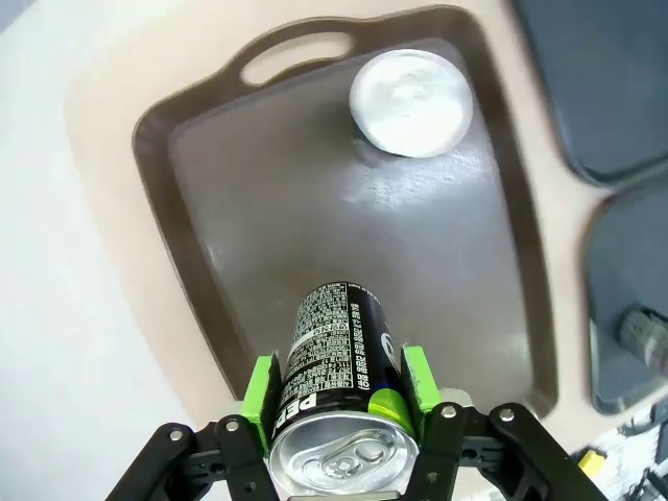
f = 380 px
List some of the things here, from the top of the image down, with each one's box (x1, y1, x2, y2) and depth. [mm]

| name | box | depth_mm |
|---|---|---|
| dark gray tray | [514, 0, 668, 185] | 251 |
| brown plastic tray | [134, 6, 557, 414] | 288 |
| white round lid | [350, 49, 473, 158] | 161 |
| dark gray tray | [586, 178, 668, 413] | 301 |
| yellow plastic object | [578, 450, 606, 478] | 535 |

